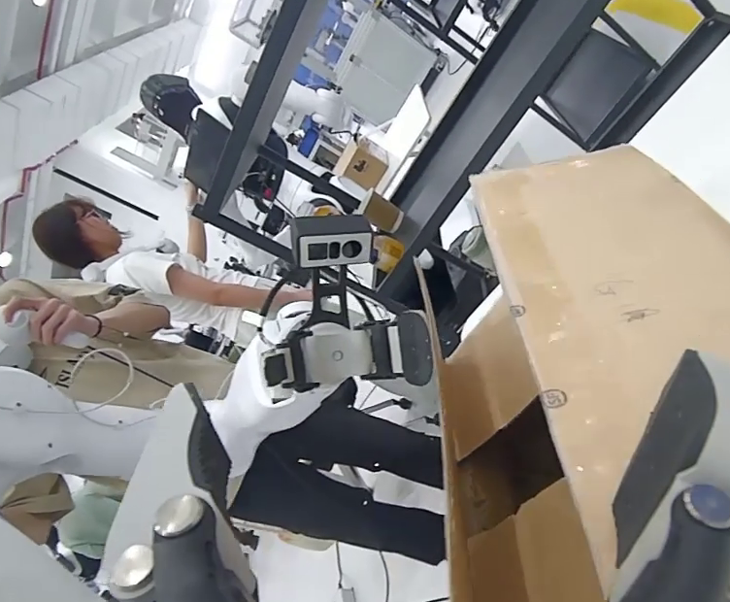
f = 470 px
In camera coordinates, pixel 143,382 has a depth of 99 centimetres.
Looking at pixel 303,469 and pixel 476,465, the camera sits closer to pixel 476,465.
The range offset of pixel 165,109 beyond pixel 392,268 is 89 centimetres.
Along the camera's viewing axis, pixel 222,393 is 99 centimetres out.
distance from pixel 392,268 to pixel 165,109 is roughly 130 centimetres
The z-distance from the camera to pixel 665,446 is 8 centimetres.
